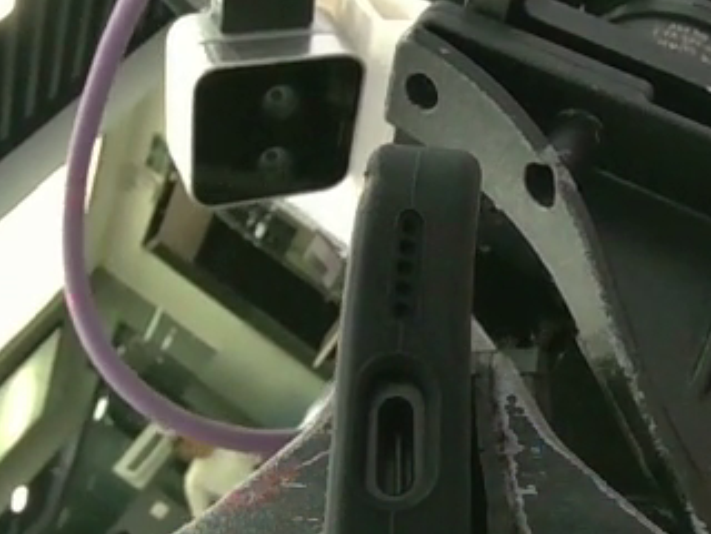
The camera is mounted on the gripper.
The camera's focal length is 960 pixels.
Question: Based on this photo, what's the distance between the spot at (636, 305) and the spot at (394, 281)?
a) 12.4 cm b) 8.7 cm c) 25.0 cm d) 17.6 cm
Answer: b

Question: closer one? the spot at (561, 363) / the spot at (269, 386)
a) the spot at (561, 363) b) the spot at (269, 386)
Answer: a

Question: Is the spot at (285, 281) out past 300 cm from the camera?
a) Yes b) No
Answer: a

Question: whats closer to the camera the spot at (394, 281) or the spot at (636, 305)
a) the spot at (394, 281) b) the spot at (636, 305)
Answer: a

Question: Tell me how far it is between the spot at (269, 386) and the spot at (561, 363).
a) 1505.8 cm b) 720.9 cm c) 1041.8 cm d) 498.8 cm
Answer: d

